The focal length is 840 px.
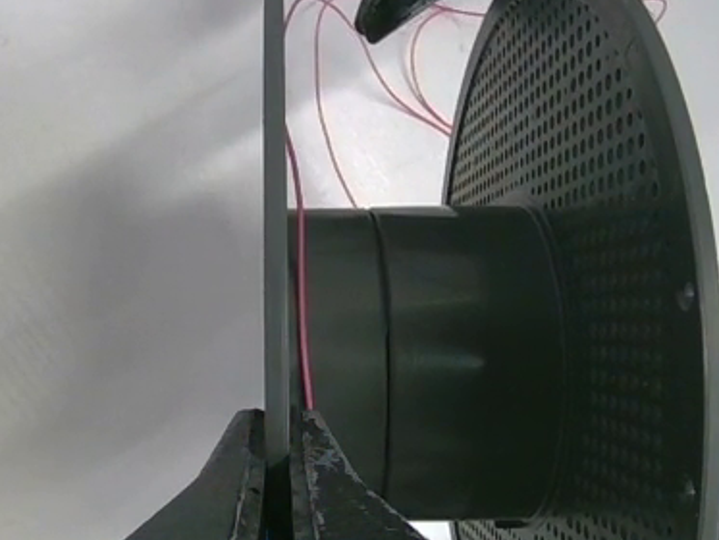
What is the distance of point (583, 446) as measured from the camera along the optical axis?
6.63 inches

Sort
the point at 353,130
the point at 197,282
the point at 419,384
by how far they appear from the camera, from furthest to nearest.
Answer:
the point at 353,130 > the point at 197,282 > the point at 419,384

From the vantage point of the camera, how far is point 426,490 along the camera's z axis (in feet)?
0.591

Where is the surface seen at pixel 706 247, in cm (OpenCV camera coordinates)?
(5.4, -0.3, 13.5)

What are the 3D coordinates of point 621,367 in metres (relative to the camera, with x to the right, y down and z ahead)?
(0.047, 0.018, 0.156)

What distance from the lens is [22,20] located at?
33.2 cm

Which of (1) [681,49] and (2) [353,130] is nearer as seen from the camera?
(2) [353,130]

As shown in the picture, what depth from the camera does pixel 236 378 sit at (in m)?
0.346

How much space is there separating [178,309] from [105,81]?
0.321 ft

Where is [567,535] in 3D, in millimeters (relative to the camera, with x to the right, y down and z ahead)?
(42, 54, 170)

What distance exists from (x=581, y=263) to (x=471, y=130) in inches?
3.06

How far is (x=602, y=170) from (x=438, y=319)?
4.4cm

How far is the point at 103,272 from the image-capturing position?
0.331 metres

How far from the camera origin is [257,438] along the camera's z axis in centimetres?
12.2

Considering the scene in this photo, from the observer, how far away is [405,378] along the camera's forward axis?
17.6 cm

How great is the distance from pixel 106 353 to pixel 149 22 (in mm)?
140

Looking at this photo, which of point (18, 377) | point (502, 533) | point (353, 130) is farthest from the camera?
point (353, 130)

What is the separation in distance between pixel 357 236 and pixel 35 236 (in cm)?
18.6

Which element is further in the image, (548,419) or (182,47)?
(182,47)

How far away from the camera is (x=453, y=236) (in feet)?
0.624

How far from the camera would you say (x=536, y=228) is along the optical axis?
7.62 inches

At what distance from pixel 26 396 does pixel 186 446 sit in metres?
0.066

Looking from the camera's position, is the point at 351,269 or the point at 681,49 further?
the point at 681,49
